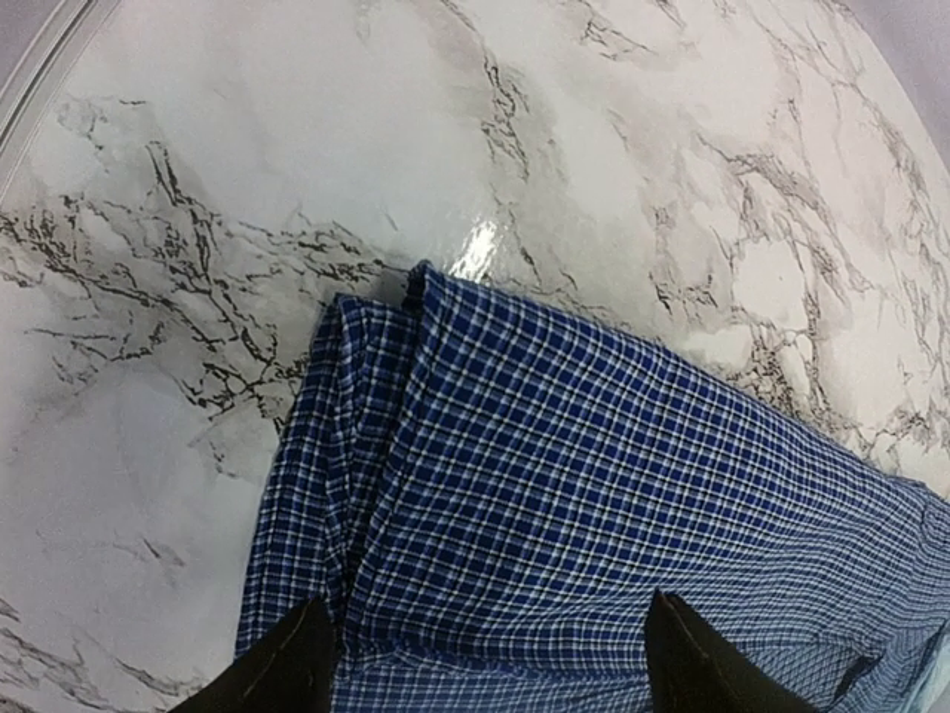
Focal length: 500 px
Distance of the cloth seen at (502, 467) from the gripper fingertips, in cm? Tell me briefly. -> Measured from the fingertips, the cloth seen at (502, 467) is 4.7 centimetres away.
